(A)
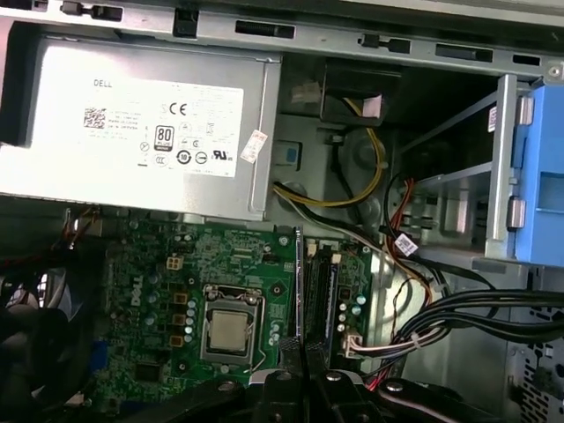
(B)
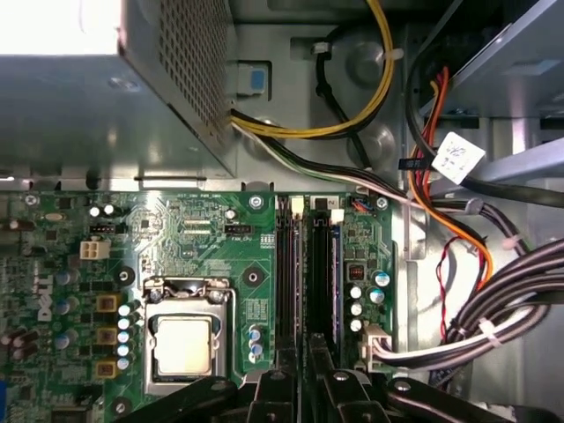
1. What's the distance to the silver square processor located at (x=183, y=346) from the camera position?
19.3 cm.
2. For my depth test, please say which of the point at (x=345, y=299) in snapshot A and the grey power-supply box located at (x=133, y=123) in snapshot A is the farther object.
Looks like the point at (x=345, y=299) in snapshot A.
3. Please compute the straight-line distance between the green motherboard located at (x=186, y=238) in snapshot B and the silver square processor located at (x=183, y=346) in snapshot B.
roughly 6.0 cm
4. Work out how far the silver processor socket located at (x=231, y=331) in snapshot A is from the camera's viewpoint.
Approximately 29.7 cm.
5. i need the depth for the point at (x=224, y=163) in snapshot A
Around 16.5 cm.
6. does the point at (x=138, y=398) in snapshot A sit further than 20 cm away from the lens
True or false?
true
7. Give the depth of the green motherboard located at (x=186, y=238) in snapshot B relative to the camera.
Its depth is about 20.2 cm.
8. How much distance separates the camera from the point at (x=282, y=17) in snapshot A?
About 15.7 cm.
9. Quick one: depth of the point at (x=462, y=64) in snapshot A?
Around 15.9 cm.
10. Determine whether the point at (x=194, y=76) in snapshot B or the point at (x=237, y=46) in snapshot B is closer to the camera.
the point at (x=194, y=76) in snapshot B
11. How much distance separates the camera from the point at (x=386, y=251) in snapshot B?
The depth is 20.1 cm.
